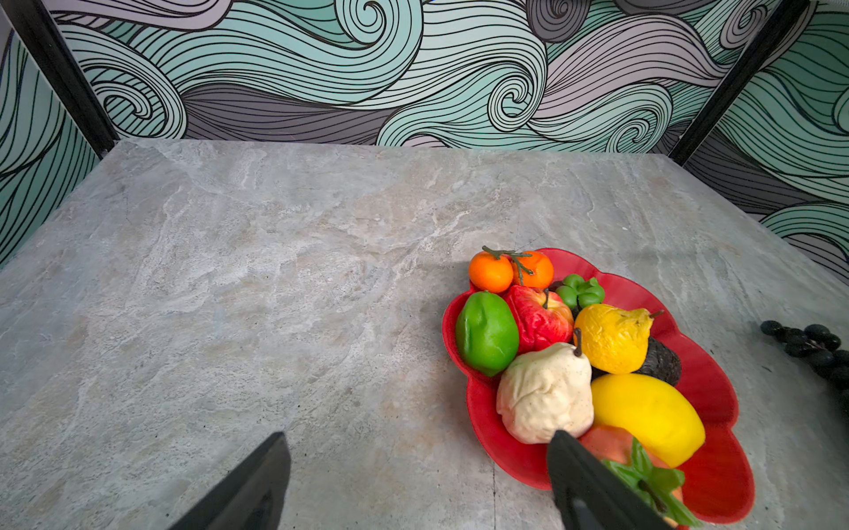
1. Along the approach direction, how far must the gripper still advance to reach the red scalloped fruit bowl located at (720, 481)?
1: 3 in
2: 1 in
1: 3 in
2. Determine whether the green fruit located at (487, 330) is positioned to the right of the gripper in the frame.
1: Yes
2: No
1: Yes
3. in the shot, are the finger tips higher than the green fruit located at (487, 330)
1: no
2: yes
1: no
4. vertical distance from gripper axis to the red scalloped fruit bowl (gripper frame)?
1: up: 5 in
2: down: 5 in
2: down: 5 in
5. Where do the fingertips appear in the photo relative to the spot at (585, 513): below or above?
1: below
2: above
2: above
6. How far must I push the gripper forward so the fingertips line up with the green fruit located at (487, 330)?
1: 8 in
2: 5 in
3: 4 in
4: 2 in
2: 5 in
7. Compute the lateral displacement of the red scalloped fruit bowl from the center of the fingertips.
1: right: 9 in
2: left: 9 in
1: right: 9 in
